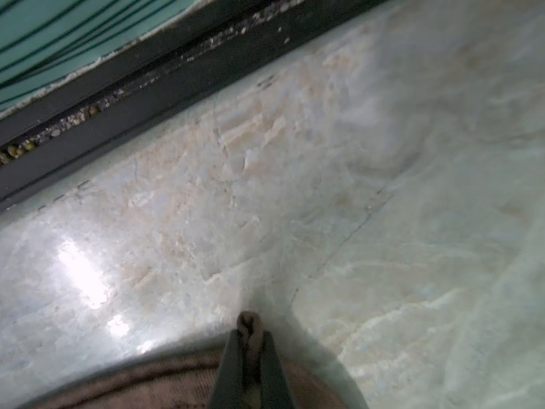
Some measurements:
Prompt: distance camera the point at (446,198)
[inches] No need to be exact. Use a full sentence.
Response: The estimated depth of the point at (446,198) from the camera is 4 inches.

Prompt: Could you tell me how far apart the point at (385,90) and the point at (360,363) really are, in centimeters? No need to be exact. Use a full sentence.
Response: In the real scene, the point at (385,90) and the point at (360,363) are separated by 12 centimeters, point to point.

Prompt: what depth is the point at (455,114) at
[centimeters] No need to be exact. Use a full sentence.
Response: The point at (455,114) has a depth from the camera of 10 centimeters.

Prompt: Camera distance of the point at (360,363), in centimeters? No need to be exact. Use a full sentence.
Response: The z-distance from the camera to the point at (360,363) is 12 centimeters.

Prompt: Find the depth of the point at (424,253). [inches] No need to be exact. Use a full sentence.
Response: In camera coordinates, the point at (424,253) has a depth of 4 inches.

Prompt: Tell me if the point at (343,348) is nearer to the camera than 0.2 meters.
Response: yes

